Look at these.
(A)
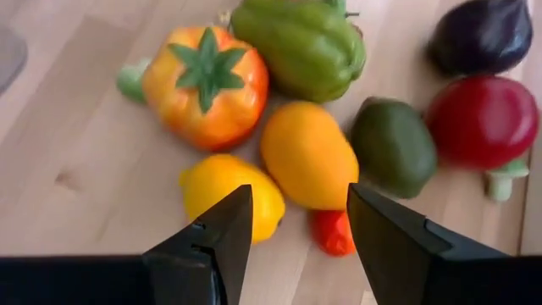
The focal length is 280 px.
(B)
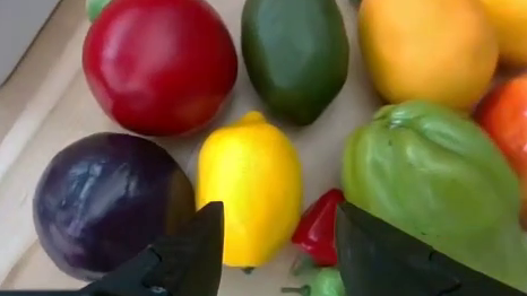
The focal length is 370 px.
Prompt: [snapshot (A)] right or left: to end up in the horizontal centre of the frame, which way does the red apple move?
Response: left

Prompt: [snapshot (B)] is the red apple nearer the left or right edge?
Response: left

